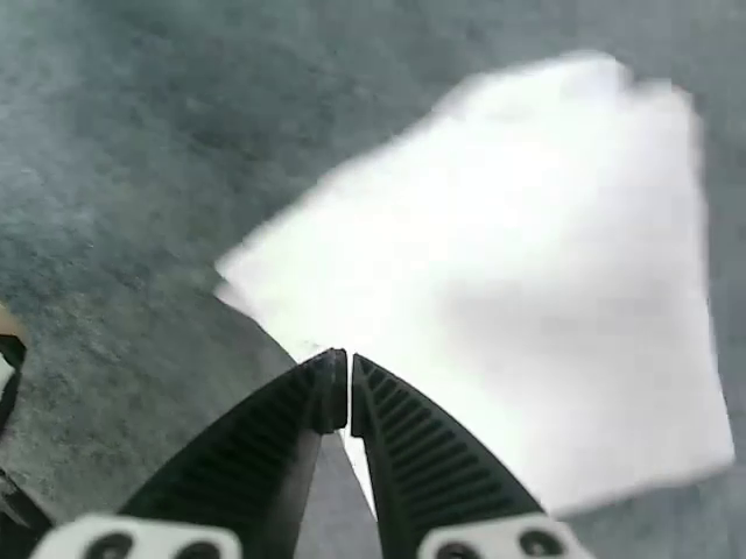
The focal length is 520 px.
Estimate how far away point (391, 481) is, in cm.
9.0
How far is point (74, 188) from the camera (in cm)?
18.5
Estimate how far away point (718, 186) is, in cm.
18.9
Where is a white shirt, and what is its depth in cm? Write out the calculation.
Location: (525, 302)
Edges: (286, 350), (706, 251)
Size in pixels = √((706 − 286)² + (350 − 251)²) = 432 px
Real size ≈ 16.5 cm
Distance = focal length × real size ÷ size in pixels = 520 × 16.5 ÷ 432 = 19.9 cm
